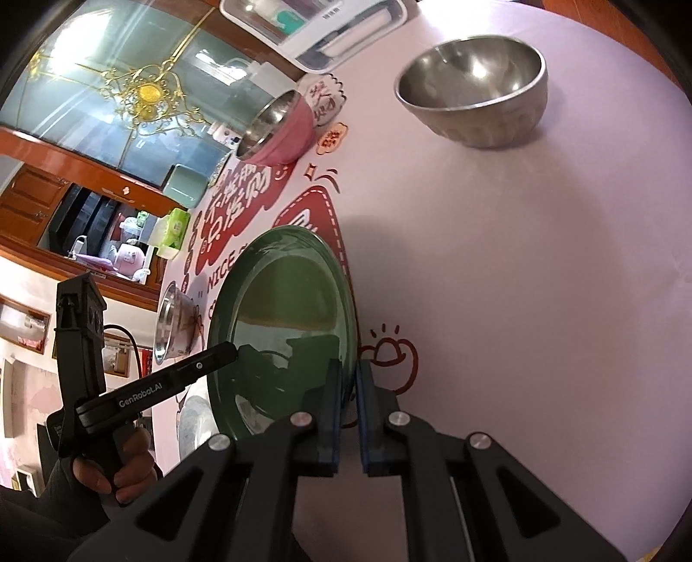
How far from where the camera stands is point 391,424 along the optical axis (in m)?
0.075

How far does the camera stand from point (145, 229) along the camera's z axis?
1414 millimetres

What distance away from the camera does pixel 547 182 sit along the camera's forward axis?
117mm

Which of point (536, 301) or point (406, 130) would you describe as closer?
point (536, 301)

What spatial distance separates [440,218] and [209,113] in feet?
2.447

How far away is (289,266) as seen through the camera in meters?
0.185

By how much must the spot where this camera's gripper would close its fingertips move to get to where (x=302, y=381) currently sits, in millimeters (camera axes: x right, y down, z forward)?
(-29, 15, 26)

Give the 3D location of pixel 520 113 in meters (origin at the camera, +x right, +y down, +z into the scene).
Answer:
(0.096, -0.102, 0.096)

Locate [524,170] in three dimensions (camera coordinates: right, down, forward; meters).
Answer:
(0.115, -0.083, 0.129)

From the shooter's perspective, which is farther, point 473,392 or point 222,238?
point 222,238

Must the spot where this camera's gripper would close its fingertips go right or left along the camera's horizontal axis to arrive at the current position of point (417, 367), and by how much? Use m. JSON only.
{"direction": "right", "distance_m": 0.040}

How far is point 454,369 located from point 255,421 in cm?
15.0

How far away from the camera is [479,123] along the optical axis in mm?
111

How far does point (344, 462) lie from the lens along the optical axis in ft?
0.524

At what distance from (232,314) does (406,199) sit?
0.179 meters

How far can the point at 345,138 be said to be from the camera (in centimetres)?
26.1

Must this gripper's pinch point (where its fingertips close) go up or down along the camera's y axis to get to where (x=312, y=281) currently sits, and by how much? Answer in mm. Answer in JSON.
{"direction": "up", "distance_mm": 47}

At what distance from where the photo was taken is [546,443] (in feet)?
0.291

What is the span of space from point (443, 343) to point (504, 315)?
3.9 centimetres

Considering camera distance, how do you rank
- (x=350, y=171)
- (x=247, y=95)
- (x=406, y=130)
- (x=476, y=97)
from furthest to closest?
(x=247, y=95)
(x=350, y=171)
(x=406, y=130)
(x=476, y=97)

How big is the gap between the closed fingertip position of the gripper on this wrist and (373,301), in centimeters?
6.5

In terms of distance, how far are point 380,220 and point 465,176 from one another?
2.89 inches

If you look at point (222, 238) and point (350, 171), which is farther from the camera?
point (222, 238)

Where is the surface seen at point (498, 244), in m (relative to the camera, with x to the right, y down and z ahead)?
(0.088, -0.031, 0.134)

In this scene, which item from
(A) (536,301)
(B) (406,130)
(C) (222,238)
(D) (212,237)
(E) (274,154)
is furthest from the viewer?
(D) (212,237)

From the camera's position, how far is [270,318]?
0.625 feet

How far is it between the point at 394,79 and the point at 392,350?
1.044ft
